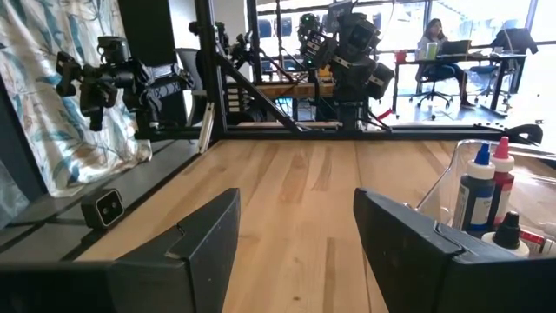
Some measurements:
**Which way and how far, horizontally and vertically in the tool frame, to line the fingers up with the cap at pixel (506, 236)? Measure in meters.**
right by 0.154 m, down by 0.069 m

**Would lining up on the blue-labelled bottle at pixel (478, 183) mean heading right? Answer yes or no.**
yes

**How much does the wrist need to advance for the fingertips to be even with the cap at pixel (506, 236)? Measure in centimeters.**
7.2 cm

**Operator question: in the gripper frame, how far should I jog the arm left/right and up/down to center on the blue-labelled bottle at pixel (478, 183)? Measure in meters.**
right by 0.223 m, down by 0.090 m

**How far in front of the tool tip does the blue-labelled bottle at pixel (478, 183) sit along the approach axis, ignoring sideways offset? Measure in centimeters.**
19.9 cm

